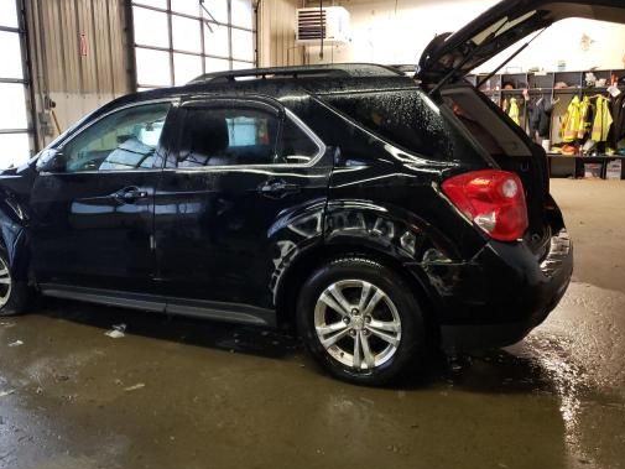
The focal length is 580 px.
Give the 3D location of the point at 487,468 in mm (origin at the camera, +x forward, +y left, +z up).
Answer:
(2225, -656, -880)

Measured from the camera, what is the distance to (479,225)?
252 centimetres

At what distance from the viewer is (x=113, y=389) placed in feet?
9.41

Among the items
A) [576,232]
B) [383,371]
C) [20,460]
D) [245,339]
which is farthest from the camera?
[576,232]

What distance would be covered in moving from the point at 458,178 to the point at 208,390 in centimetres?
155

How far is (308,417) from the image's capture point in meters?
2.59

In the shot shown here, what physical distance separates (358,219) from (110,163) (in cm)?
158

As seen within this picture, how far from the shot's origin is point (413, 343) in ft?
8.81

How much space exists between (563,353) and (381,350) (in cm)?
114

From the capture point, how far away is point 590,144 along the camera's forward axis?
38.4 feet

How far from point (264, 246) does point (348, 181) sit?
0.54 m

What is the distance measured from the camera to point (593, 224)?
704cm

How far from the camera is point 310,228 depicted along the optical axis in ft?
9.09

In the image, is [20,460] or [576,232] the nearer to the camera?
[20,460]

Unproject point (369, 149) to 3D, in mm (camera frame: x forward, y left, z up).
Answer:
(2698, -262, 395)

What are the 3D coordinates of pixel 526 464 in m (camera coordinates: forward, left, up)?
(2.25, -0.81, -0.87)

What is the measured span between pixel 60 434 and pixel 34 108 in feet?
19.2

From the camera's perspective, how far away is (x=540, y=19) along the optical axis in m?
2.73

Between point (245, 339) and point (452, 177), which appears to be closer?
point (452, 177)

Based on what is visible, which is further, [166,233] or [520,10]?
[166,233]

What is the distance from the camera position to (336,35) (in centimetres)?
1231

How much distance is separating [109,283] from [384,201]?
1.76m

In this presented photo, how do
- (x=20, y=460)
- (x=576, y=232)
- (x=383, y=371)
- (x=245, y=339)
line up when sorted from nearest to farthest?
(x=20, y=460)
(x=383, y=371)
(x=245, y=339)
(x=576, y=232)
